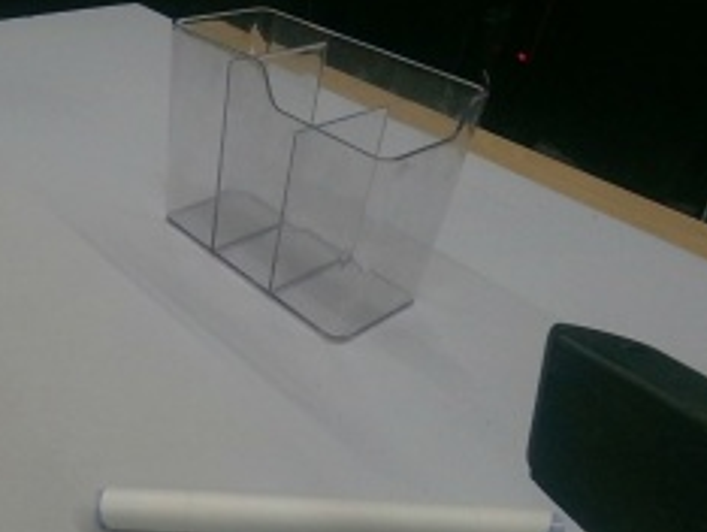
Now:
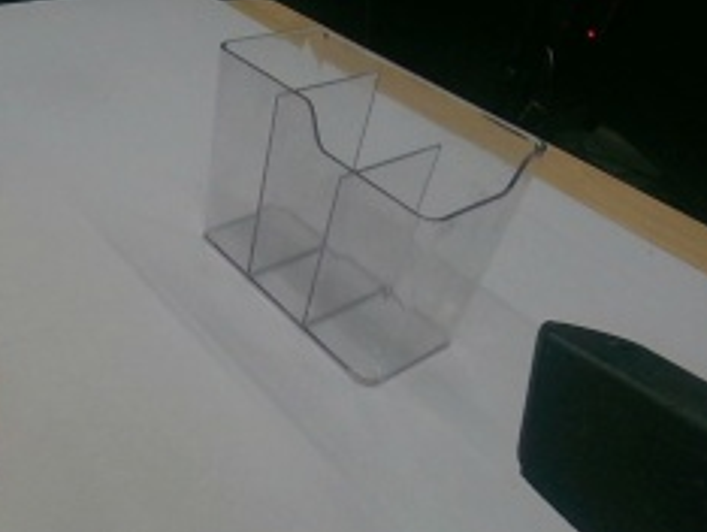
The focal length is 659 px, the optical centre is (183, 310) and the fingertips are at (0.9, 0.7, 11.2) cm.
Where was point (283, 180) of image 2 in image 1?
[239, 157]
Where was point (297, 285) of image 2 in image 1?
[260, 257]
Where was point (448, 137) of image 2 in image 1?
[396, 99]
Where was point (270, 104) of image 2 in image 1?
[223, 74]
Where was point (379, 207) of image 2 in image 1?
[336, 154]
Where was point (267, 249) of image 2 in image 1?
[229, 227]
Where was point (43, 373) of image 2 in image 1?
[13, 349]
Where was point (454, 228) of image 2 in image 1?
[410, 168]
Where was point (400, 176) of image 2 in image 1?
[355, 129]
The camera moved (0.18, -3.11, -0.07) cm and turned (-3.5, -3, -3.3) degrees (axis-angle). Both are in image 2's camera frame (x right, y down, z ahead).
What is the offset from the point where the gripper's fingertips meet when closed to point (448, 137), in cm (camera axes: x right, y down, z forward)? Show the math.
Same point in image 1: (396, 99)
Lens distortion: small
Corrected for the turn = (396, 99) rotated by (3.5, 3, 3.3) degrees = (453, 63)
Disparity in y = 63 − 137 = -74 px
Pixels from centre = 63 − 310 = -247 px
Depth = (focal length × move down − pixels from centre × move ahead) ÷ disparity = (659 × (-3.11) − (-247) × (-0.07)) ÷ (-74) = (-2049.49 − 17.29) ÷ (-74) = -2066.78 ÷ (-74) = 27.9 cm
Right of the camera = (x − centre x) × depth ÷ focal length = (448 − 183) × 27.9 ÷ 659 = 11.2 cm
Down from the camera = (y − centre y) × depth ÷ focal length = (137 − 310) × 27.9 ÷ 659 = -7.3 cm
Offset = (right, down, depth) − fingertips = (11.2, -7.3, 27.9) − (0.9, 0.7, 11.2) = (10.3, -8.0, 16.7) cm
Between the fingers? no
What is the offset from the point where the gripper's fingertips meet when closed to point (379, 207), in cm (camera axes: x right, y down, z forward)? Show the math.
Same point in image 1: (336, 154)
Lens distortion: small
Corrected for the turn = (336, 154) rotated by (3.5, 3, 3.3) degrees = (386, 119)
Disparity in y = 119 − 207 = -88 px
Pixels from centre = 119 − 310 = -191 px
Depth = (focal length × move down − pixels from centre × move ahead) ÷ disparity = (659 × (-3.11) − (-191) × (-0.07)) ÷ (-88) = (-2049.49 − 13.37) ÷ (-88) = -2062.86 ÷ (-88) = 23.4 cm
Right of the camera = (x − centre x) × depth ÷ focal length = (379 − 183) × 23.4 ÷ 659 = 7.0 cm
Down from the camera = (y − centre y) × depth ÷ focal length = (207 − 310) × 23.4 ÷ 659 = -3.7 cm
Offset = (right, down, depth) − fingertips = (7.0, -3.7, 23.4) − (0.9, 0.7, 11.2) = (6.1, -4.4, 12.2) cm
Between the fingers? no
